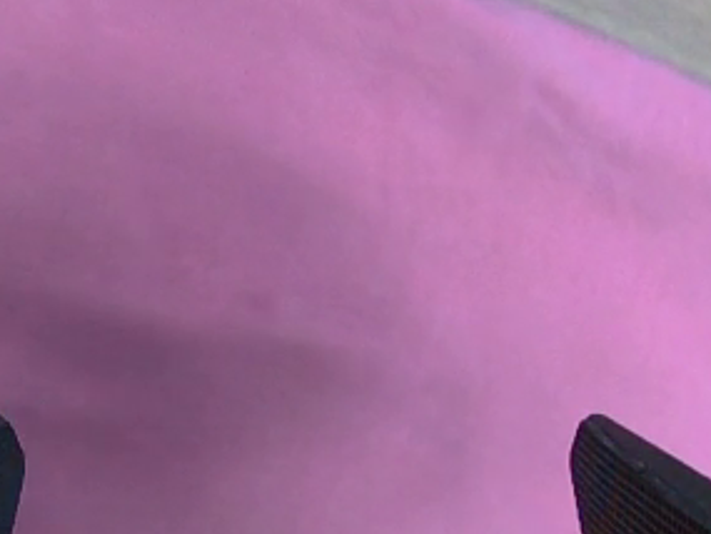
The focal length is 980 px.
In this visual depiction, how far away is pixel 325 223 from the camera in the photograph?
0.580 ft

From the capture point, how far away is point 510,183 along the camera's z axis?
0.190m

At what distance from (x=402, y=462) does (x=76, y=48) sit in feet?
0.317

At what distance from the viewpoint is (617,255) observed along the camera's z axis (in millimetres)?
202

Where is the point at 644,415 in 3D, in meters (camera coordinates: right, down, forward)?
(0.063, 0.032, 0.211)

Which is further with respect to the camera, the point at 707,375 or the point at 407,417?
the point at 707,375

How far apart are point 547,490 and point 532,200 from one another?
0.061 metres

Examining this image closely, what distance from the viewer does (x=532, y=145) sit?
0.191 m

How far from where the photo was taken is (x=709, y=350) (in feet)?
0.706

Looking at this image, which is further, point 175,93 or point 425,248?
point 425,248

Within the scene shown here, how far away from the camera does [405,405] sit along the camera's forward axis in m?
0.188

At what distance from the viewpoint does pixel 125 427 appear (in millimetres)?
168

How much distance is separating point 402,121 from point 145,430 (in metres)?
0.072

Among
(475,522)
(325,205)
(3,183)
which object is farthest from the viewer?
(475,522)

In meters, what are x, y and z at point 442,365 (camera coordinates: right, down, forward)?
(0.017, 0.019, 0.190)

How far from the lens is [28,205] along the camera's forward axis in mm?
157

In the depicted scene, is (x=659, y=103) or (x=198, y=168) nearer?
(x=198, y=168)

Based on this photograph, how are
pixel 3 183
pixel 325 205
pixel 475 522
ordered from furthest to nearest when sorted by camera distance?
pixel 475 522 > pixel 325 205 > pixel 3 183

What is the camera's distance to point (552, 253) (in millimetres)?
196

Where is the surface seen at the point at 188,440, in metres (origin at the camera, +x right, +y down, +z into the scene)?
(-0.030, 0.031, 0.172)

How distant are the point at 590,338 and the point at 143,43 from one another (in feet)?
0.349

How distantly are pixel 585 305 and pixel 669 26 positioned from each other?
0.058 m
